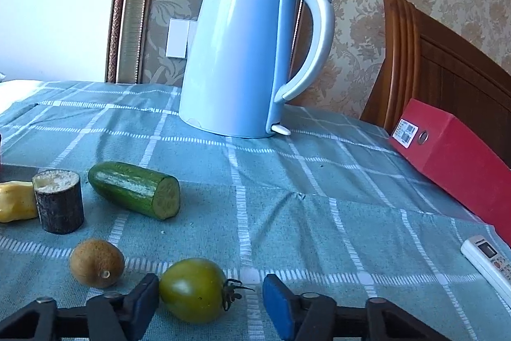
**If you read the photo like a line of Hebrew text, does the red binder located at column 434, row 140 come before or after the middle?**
before

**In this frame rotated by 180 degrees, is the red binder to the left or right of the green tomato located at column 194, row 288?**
left

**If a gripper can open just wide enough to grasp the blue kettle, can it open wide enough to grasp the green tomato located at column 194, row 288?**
yes

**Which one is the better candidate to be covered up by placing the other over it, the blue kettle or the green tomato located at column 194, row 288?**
the green tomato

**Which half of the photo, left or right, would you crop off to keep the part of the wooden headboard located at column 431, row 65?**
left

